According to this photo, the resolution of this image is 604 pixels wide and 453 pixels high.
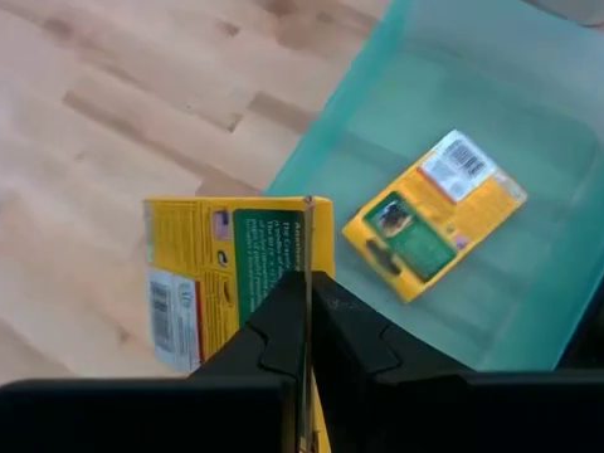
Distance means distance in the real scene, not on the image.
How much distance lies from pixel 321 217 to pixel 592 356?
250mm

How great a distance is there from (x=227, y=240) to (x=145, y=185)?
22.5 cm

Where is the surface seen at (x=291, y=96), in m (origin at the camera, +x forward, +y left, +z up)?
(0.331, 0.009, 0.105)

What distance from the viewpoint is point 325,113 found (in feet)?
1.07

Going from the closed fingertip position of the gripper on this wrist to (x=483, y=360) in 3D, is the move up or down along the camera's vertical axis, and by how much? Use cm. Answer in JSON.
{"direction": "down", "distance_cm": 7.1}

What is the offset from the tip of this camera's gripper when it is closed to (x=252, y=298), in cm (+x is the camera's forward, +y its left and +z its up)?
(1.3, 1.8, -0.4)

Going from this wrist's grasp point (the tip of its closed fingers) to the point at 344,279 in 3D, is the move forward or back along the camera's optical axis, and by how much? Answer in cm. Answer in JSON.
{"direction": "forward", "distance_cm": 19.0}

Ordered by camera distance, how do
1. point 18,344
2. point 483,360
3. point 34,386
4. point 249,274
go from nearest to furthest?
1. point 34,386
2. point 249,274
3. point 483,360
4. point 18,344

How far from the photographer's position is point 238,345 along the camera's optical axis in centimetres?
6.7

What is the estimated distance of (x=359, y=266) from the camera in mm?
301

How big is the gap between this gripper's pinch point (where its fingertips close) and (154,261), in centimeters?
7.4

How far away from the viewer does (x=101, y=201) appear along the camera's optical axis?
1.063 ft

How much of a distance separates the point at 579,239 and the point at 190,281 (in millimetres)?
276

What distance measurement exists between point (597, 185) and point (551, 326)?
10.5cm

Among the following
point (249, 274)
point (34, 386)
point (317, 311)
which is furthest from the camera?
point (249, 274)

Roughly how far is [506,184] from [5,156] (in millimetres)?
404

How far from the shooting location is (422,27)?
1.099 feet

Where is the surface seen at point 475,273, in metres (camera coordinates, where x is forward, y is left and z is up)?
(0.294, -0.120, -0.033)

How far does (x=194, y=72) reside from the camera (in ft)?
1.12

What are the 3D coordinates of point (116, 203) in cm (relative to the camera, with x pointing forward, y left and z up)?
(32.3, 15.1, 1.9)

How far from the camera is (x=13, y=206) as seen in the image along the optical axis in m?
0.33

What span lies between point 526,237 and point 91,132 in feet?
1.15

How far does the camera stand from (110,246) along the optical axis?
12.45 inches

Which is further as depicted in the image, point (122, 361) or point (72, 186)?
point (72, 186)

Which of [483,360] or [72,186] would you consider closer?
[483,360]

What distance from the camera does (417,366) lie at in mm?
63

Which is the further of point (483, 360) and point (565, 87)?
point (565, 87)
